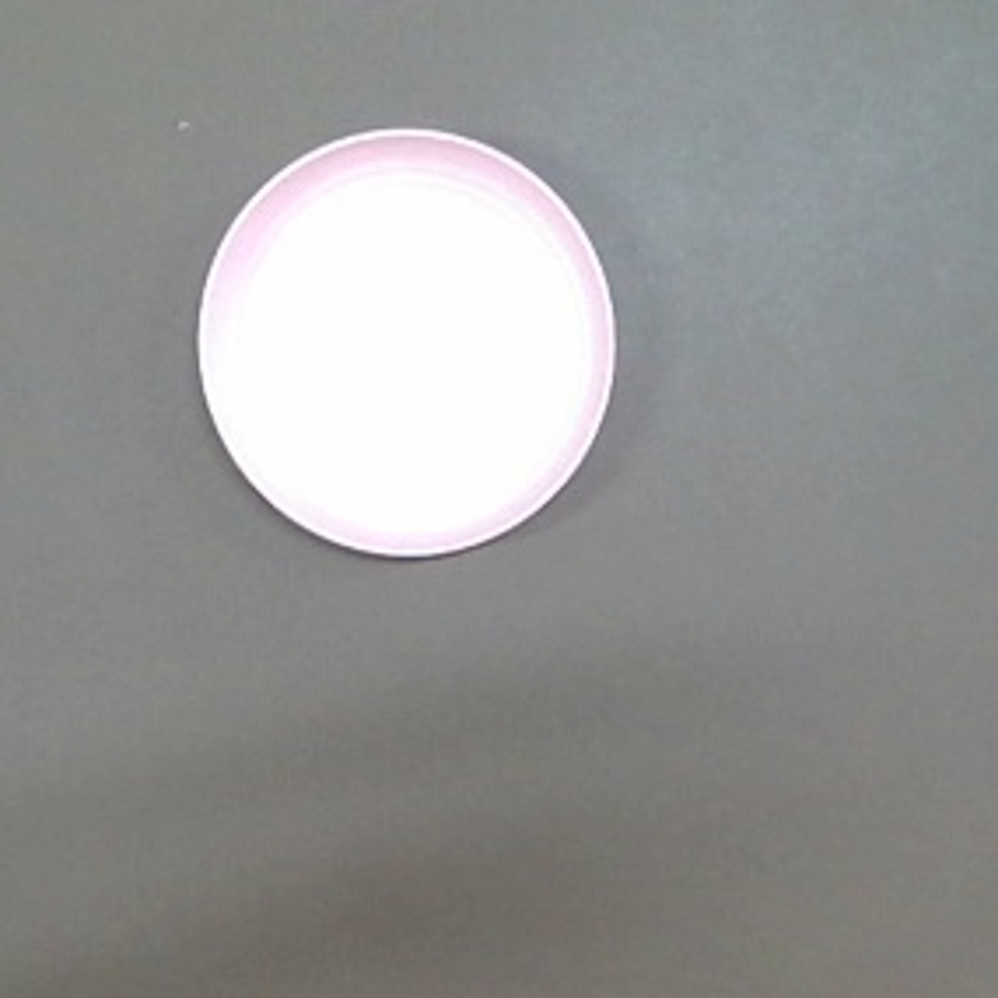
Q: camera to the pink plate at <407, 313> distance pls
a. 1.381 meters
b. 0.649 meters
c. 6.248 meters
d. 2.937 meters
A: b.
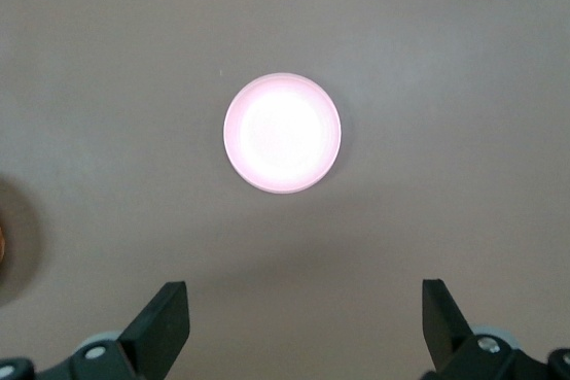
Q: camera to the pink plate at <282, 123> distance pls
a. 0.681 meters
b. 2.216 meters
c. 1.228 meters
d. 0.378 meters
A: a.
